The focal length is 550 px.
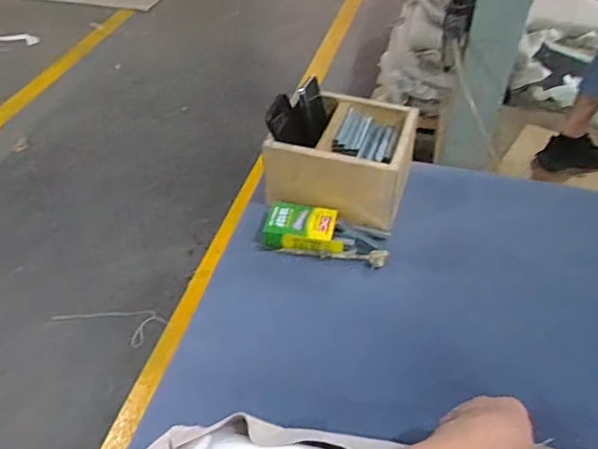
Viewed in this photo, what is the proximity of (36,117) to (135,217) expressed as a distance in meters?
0.912

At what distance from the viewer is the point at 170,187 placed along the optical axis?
2.138 m

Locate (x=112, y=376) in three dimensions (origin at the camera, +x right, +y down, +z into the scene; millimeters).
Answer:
(-541, 442, 1601)

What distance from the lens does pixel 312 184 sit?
0.883 meters

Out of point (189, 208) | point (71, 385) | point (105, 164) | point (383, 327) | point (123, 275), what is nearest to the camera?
point (383, 327)

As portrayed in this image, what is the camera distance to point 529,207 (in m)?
0.917

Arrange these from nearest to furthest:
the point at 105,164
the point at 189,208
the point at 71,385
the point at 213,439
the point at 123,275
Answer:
the point at 213,439 → the point at 71,385 → the point at 123,275 → the point at 189,208 → the point at 105,164

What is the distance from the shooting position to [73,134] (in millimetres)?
2509

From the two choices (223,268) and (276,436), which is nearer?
(276,436)

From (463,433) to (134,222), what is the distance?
1770 millimetres

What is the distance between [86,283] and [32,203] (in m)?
0.496

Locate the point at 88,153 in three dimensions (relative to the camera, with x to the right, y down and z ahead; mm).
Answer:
(-915, -308, 2393)

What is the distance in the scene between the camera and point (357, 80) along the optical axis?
2601 millimetres

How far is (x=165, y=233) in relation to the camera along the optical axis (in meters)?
2.030

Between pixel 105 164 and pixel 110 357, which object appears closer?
pixel 110 357

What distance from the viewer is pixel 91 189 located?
2180 mm

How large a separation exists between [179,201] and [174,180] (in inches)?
3.72

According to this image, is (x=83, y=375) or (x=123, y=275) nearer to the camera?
(x=83, y=375)

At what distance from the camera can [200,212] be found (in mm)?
2103

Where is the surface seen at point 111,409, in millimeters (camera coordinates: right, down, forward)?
(-522, 514, 1531)

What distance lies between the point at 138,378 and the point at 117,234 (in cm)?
61.9

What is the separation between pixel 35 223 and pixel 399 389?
1.672 meters

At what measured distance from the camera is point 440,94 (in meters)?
2.102
